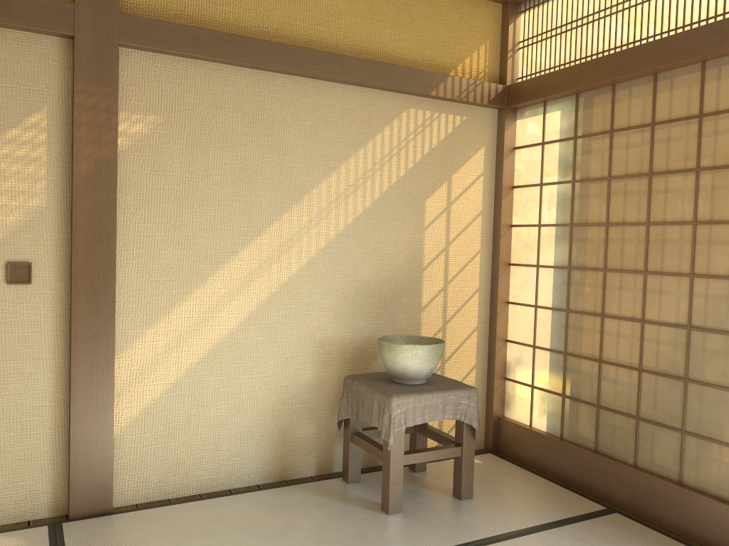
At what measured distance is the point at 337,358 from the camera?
363 cm

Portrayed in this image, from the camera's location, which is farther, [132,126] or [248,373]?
[248,373]

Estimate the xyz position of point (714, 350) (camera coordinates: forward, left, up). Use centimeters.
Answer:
(289, -160, -35)

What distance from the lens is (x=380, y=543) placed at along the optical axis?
9.15 feet

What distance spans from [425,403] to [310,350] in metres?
0.77

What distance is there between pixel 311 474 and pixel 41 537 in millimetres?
1392

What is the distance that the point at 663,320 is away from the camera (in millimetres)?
3120

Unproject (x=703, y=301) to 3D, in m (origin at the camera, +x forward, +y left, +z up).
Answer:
(2.94, -1.58, -0.13)

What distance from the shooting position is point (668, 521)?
9.96 feet

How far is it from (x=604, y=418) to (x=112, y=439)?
254cm

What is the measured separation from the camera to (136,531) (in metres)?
2.83

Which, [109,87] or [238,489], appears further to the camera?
[238,489]

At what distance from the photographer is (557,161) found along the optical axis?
3.75 meters

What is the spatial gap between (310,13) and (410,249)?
4.75ft

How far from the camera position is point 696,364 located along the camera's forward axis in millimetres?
2966

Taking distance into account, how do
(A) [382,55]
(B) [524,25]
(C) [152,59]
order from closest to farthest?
(C) [152,59] → (A) [382,55] → (B) [524,25]

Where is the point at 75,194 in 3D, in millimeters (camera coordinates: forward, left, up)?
(2874, 1314, 358)

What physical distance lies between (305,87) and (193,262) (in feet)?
3.70

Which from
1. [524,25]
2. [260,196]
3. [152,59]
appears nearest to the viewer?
[152,59]

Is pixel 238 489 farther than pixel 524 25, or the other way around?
pixel 524 25

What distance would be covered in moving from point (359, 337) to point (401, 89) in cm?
146

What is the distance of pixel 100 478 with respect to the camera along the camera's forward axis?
299 cm

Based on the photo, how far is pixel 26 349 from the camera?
9.46 ft
